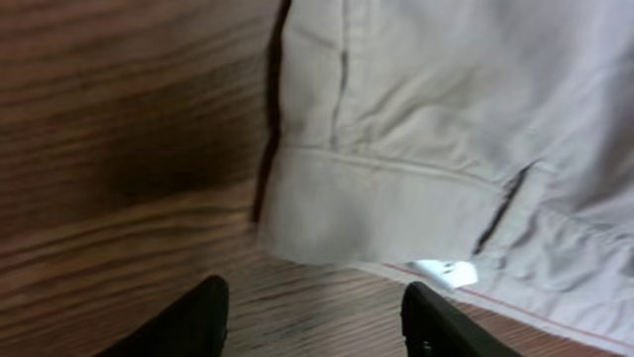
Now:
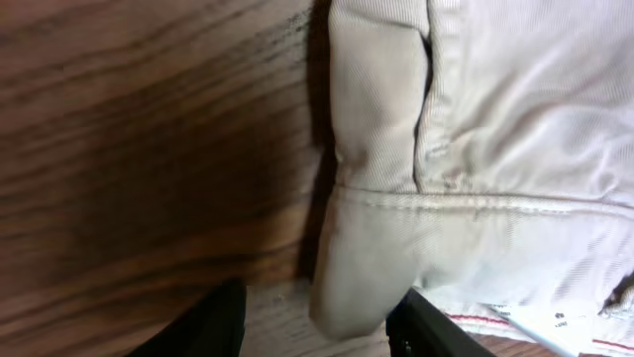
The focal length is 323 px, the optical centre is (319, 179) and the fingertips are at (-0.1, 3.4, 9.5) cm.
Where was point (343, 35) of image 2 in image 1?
[290, 46]
